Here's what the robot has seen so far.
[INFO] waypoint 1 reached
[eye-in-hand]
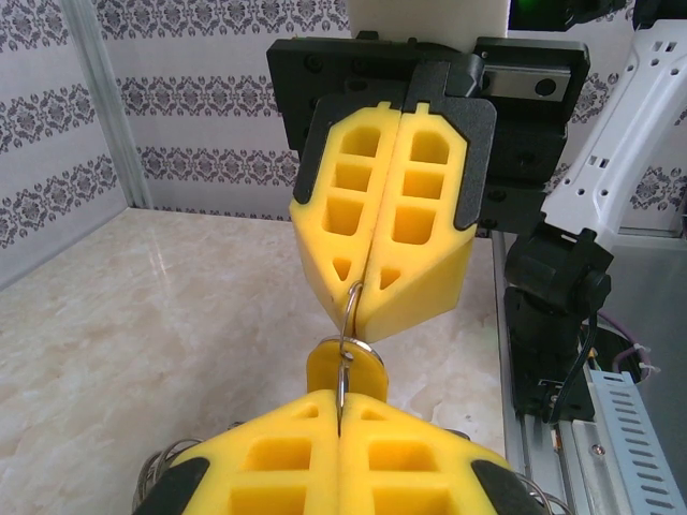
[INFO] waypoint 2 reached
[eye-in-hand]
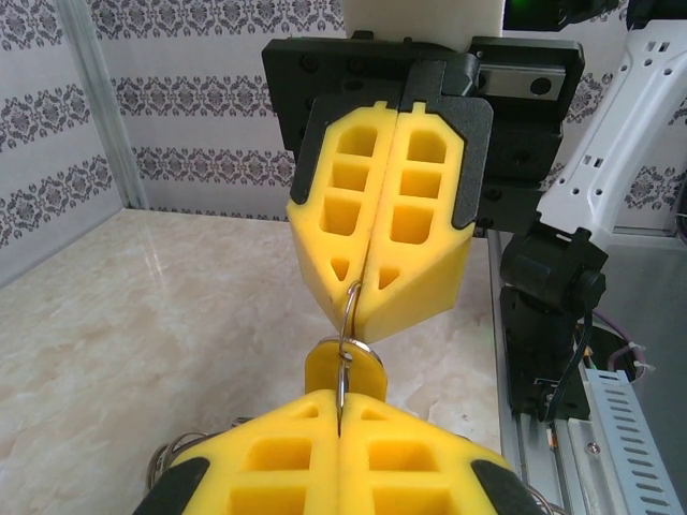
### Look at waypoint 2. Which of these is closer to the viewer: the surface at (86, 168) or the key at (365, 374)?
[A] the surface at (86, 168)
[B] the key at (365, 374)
[B] the key at (365, 374)

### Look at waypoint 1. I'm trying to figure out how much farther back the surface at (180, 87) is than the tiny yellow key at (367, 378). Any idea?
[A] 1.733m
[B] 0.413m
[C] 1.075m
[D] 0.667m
[D] 0.667m

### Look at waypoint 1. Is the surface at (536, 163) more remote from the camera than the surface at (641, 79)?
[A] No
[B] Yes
[A] No

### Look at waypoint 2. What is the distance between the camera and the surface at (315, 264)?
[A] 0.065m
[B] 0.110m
[B] 0.110m

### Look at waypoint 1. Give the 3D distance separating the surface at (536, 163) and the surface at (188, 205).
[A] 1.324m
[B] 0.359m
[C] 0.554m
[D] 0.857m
[D] 0.857m

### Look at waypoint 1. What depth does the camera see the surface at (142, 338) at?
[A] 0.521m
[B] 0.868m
[A] 0.521m

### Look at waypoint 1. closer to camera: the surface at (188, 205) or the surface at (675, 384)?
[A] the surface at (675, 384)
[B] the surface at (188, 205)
[A] the surface at (675, 384)

